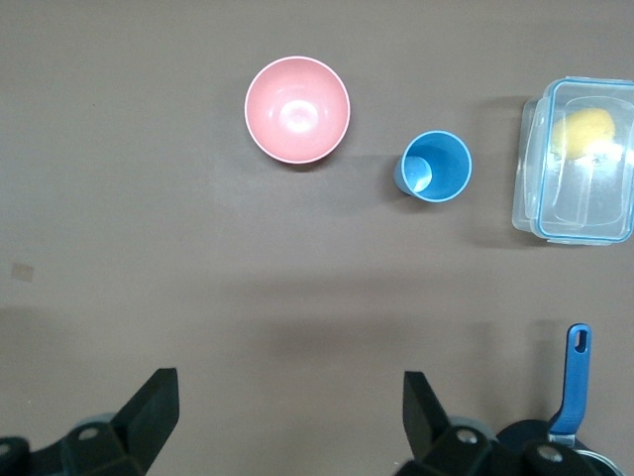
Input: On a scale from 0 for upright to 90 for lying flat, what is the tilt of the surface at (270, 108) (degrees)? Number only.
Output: 55
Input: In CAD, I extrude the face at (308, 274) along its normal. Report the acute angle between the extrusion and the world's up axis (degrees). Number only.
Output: 0
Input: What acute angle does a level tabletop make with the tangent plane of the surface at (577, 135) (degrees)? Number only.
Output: 10
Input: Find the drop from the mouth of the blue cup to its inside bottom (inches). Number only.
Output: 4.0
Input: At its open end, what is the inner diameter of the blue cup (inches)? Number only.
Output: 3.0
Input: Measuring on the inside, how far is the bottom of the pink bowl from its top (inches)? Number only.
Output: 1.5
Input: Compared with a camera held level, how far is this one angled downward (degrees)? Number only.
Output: 86
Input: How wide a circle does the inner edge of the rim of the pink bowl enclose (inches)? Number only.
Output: 4.9
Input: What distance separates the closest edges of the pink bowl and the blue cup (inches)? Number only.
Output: 3.0
